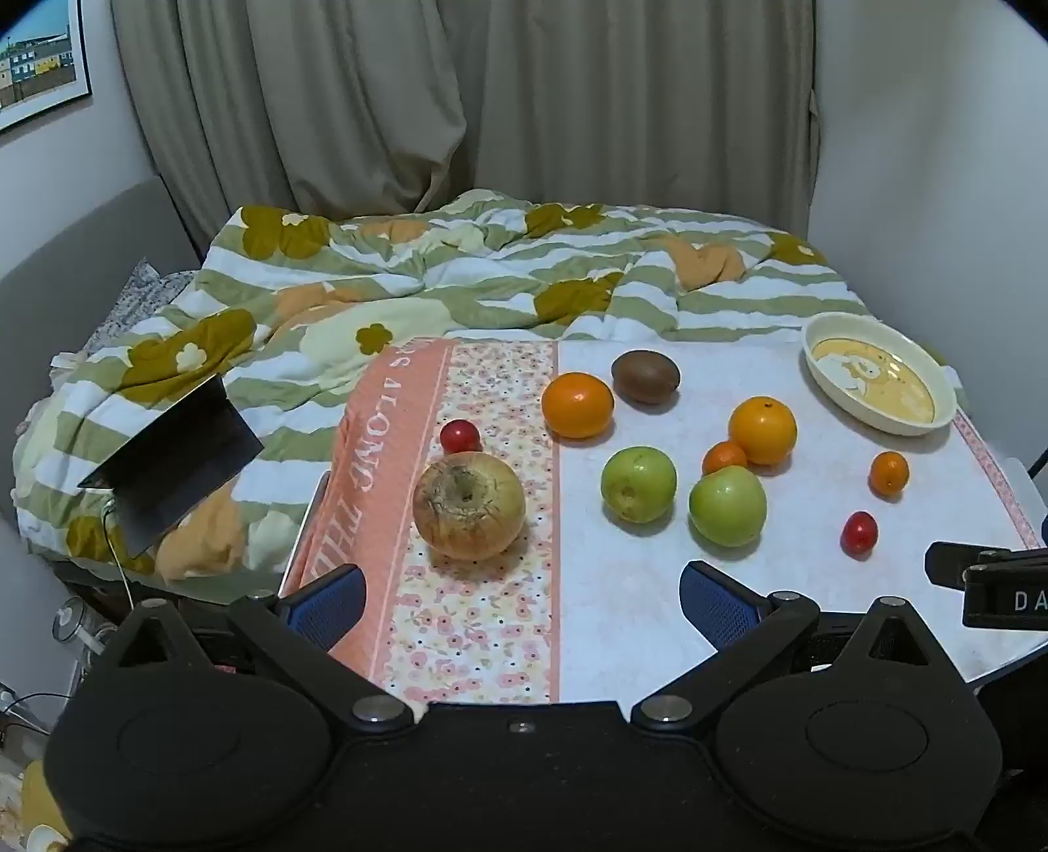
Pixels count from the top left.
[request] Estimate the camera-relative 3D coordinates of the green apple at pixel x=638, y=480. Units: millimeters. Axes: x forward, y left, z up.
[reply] 317, -76, -16
